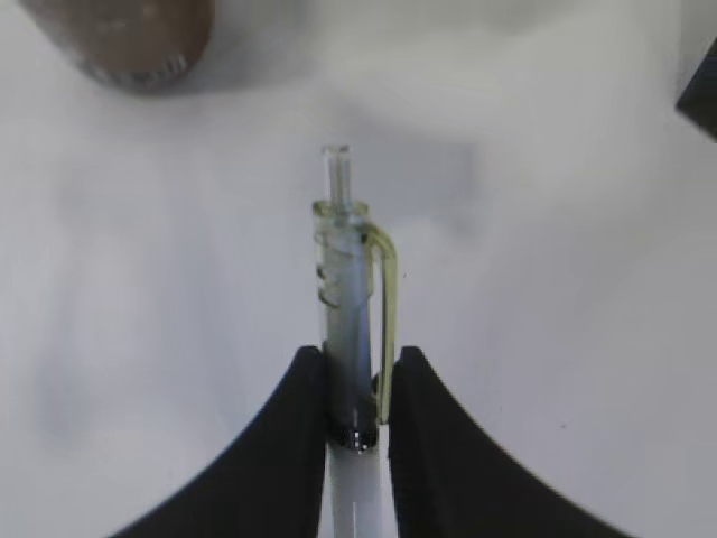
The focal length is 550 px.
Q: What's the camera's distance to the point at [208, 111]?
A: About 21.3 centimetres
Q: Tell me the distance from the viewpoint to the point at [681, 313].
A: About 23.5 centimetres
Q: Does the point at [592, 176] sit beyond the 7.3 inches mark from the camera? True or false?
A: True
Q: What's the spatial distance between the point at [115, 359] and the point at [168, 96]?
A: About 10.0 centimetres
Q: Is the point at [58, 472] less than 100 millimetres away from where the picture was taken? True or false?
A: False
